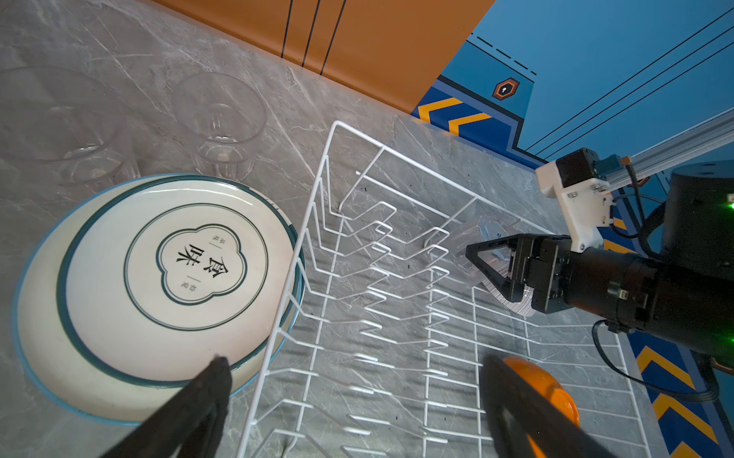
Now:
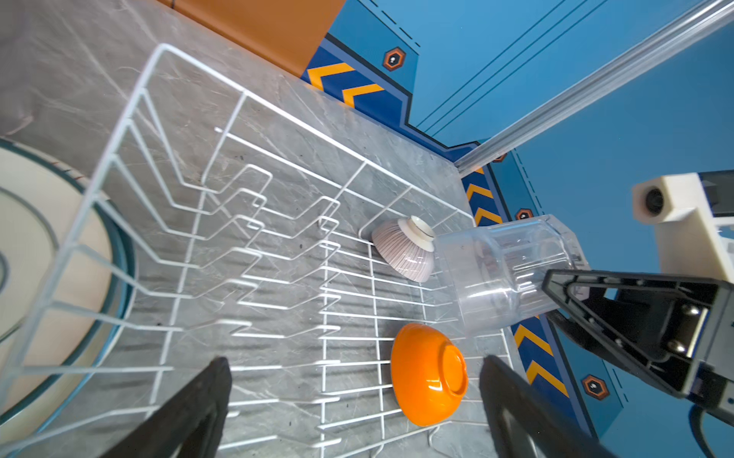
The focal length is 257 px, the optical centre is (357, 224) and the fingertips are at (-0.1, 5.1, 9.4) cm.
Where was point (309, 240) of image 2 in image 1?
[415, 262]
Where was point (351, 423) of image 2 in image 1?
[450, 435]
